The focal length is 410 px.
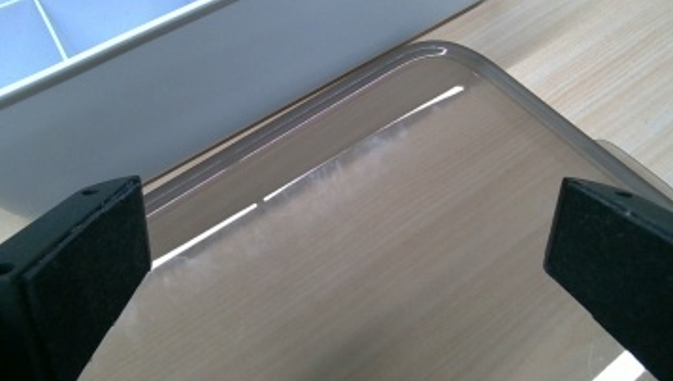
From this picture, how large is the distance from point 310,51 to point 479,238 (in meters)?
0.11

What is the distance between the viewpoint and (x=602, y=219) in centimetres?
7.9

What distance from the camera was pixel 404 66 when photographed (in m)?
0.22

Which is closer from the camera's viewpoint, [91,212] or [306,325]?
[91,212]

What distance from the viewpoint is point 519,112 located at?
0.21 meters

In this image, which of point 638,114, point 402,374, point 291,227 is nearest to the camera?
point 402,374

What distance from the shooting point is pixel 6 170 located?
131 millimetres

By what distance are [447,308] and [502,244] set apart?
0.122 feet

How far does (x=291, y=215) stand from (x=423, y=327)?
2.77 inches

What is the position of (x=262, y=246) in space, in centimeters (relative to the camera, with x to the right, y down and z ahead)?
(-3.1, 2.4, 17.2)

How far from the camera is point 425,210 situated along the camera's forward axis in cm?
18.1

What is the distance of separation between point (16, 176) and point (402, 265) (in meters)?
0.15

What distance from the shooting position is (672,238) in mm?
67

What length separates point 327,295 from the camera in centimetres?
16.3

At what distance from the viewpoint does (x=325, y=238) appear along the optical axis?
0.17m

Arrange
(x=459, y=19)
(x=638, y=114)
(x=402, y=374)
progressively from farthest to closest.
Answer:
1. (x=459, y=19)
2. (x=638, y=114)
3. (x=402, y=374)

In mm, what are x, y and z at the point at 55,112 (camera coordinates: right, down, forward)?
(-87, -24, 123)

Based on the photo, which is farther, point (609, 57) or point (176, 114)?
point (609, 57)

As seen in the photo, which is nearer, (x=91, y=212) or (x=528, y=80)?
(x=91, y=212)

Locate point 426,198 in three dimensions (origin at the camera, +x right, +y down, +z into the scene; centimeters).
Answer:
(4.0, 0.4, 18.3)

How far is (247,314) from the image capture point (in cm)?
15.9

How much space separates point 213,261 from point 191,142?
0.05 metres

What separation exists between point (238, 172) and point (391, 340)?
99 mm
